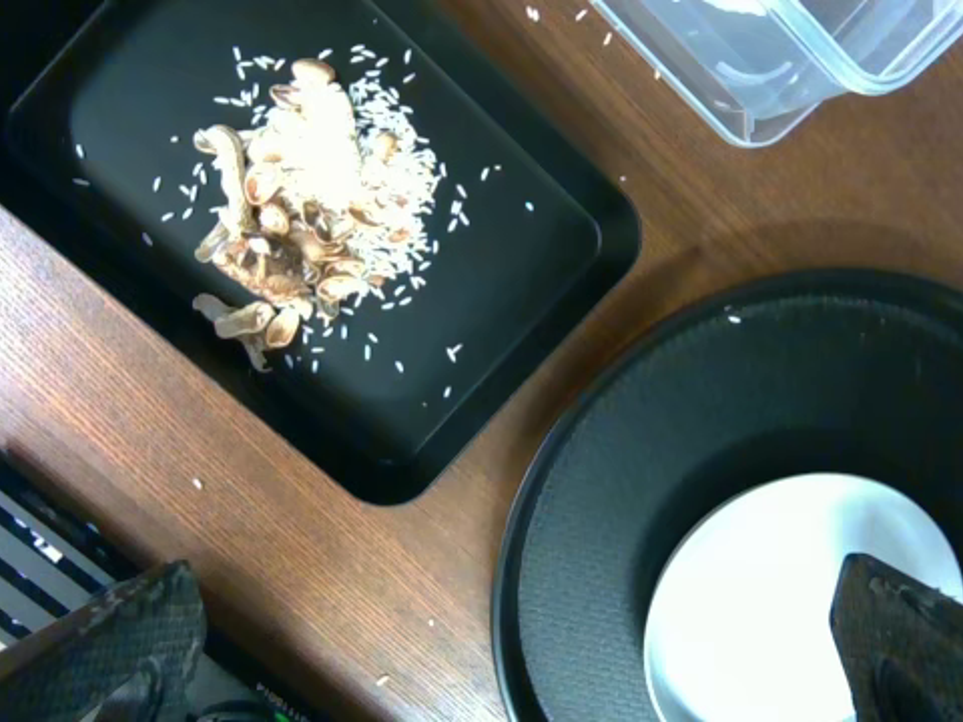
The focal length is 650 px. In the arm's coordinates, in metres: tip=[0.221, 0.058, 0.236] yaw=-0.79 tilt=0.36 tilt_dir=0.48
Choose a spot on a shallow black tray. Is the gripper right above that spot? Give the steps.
Shallow black tray: pixel (109, 73)
Where the gripper would land: (468, 375)
Offset right in the image ≈ -0.170 m
Offset up in the image ≈ 0.144 m
Image right, in the arm's axes = (cos(yaw), sin(yaw)) = (cos(-0.79), sin(-0.79)) = (0.704, -0.710)
Image up, in the arm's axes = (-sin(yaw), cos(yaw)) = (0.710, 0.704)
Move = offset right · image right + offset up · image up = -0.170 · (0.704, -0.710) + 0.144 · (0.710, 0.704) = (-0.017, 0.222) m
Target = tip + move = (0.221, 0.058) + (-0.017, 0.222) = (0.204, 0.280) m
Distance to move = √((-0.017)² + 0.222²) = 0.223 m
Lined up (within 0.02 m)? 0.223 ≥ 0.02, so no
